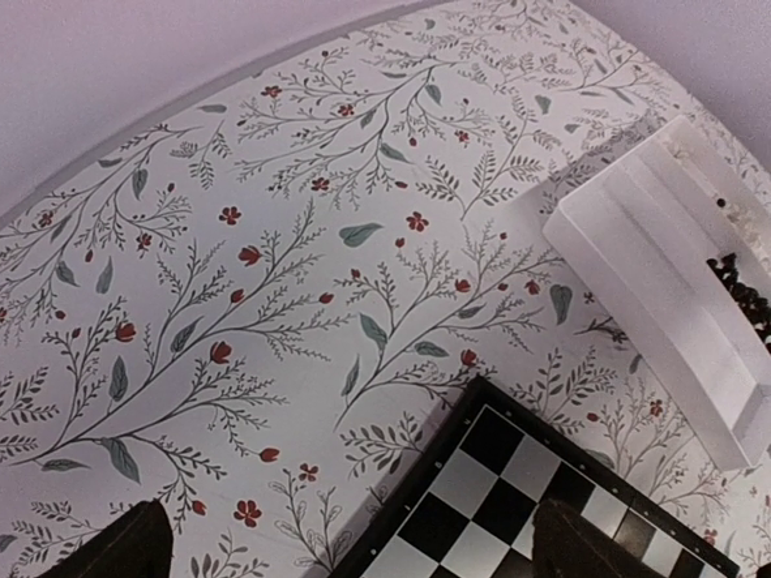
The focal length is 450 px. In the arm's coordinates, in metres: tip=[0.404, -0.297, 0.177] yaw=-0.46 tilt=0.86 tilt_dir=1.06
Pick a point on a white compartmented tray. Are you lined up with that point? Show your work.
White compartmented tray: at (638, 231)
Spot straight below the gripper: (338, 506)
Error right in the image ≈ 0.264 m
Error up in the image ≈ 0.206 m
Image right, in the arm's axes = (cos(yaw), sin(yaw)) = (cos(-0.46), sin(-0.46)) = (0.896, -0.444)
Image up, in the arm's axes = (-sin(yaw), cos(yaw)) = (0.444, 0.896)
Move = error right * image right + error up * image up = 0.264 * (0.896, -0.444) + 0.206 * (0.444, 0.896) = (0.328, 0.067) m
New position = tip + move = (0.404, -0.297) + (0.328, 0.067) = (0.732, -0.230) m
Distance to move = sqrt(0.328^2 + 0.067^2) = 0.335 m
Lined up (within 0.02 m)? 0.335 >= 0.02, so no
